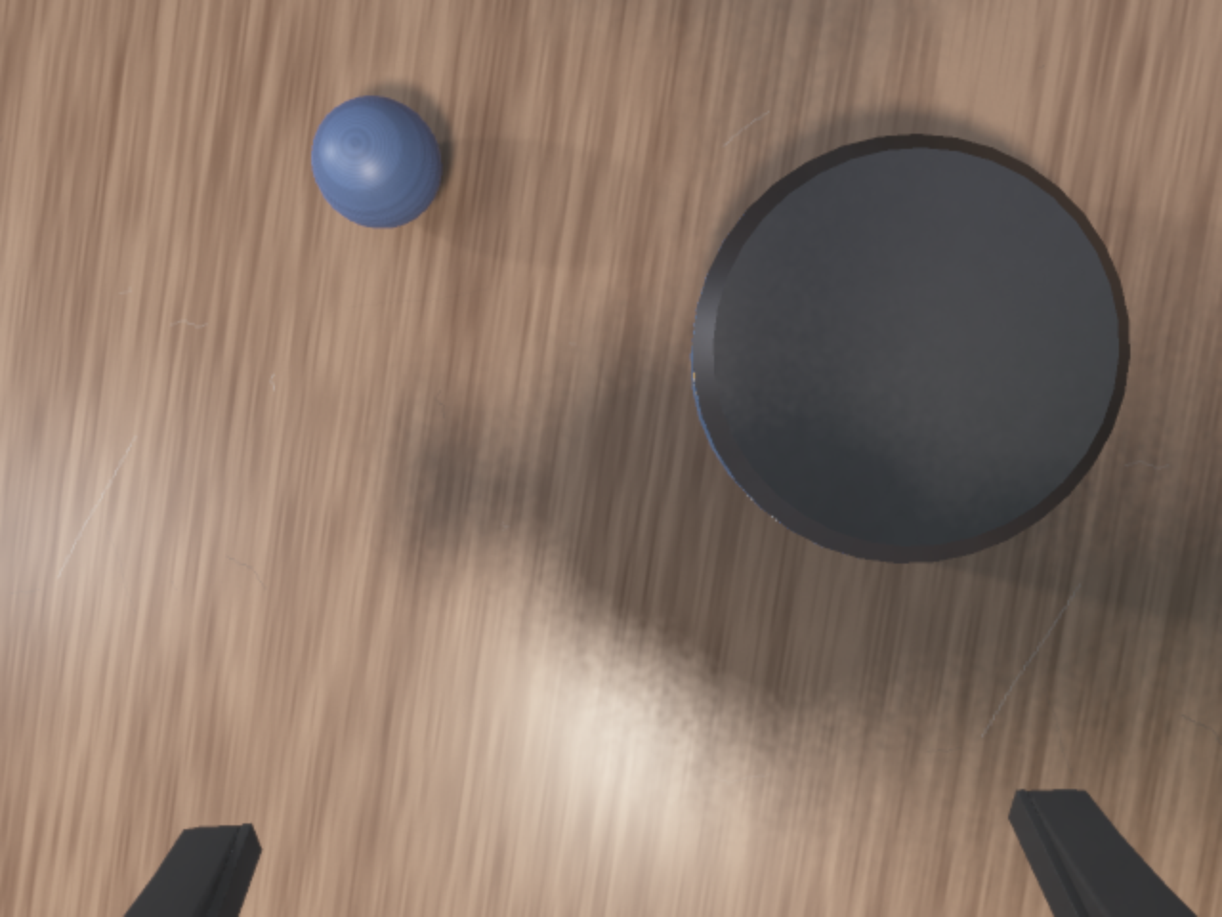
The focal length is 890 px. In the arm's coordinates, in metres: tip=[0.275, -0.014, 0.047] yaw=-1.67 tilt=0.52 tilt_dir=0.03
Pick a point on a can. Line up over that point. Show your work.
Can: at (909, 348)
Where the gripper would land: (656, 625)
Gap right in the picture ≈ 0.052 m
Gap up in the picture ≈ 0.060 m
Picture right, in the arm's axes = (cos(yaw), sin(yaw)) = (cos(-1.67), sin(-1.67)) = (-0.099, -0.995)
Picture up, in the arm's axes = (-sin(yaw), cos(yaw)) = (0.995, -0.099)
Move = gap right · picture right + gap up · picture up = 0.052 · (-0.099, -0.995) + 0.060 · (0.995, -0.099) = (0.055, -0.058) m
New position = tip + move = (0.275, -0.014) + (0.055, -0.058) = (0.330, -0.072) m
Length of the move = √(0.055² + (-0.058)²) = 0.080 m
Lined up already (within 0.02 m)? 0.080 ≥ 0.02, so no
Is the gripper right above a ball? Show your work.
Ball: at (377, 161)
Where the gripper would land: (656, 625)
Gap right in the picture ≈ -0.054 m
Gap up in the picture ≈ 0.106 m
Picture right, in the arm's axes = (cos(yaw), sin(yaw)) = (cos(-1.67), sin(-1.67)) = (-0.099, -0.995)
Picture up, in the arm's axes = (-sin(yaw), cos(yaw)) = (0.995, -0.099)
Move = gap right · picture right + gap up · picture up = -0.054 · (-0.099, -0.995) + 0.106 · (0.995, -0.099) = (0.111, 0.043) m
New position = tip + move = (0.275, -0.014) + (0.111, 0.043) = (0.386, 0.029) m
Length of the move = √(0.111² + 0.043²) = 0.119 m
Lined up (within 0.02 m)? 0.119 ≥ 0.02, so no
